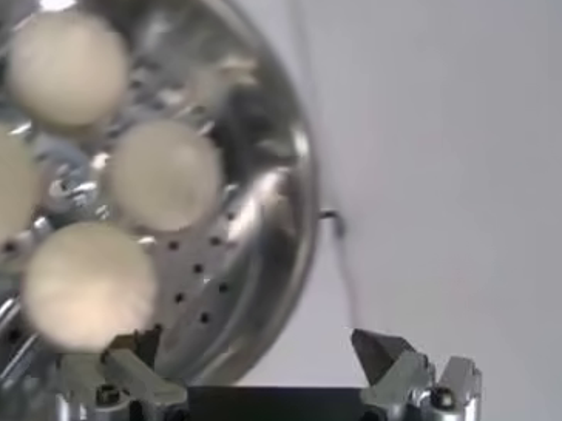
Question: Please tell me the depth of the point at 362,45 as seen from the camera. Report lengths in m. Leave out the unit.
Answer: 0.476

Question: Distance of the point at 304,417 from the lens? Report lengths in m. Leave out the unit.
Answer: 0.149

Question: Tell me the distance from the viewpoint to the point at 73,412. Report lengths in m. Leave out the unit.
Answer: 0.144

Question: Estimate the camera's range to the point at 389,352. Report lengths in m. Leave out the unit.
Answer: 0.190

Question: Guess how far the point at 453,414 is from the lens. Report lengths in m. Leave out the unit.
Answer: 0.150

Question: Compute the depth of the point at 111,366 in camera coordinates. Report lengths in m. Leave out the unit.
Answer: 0.162

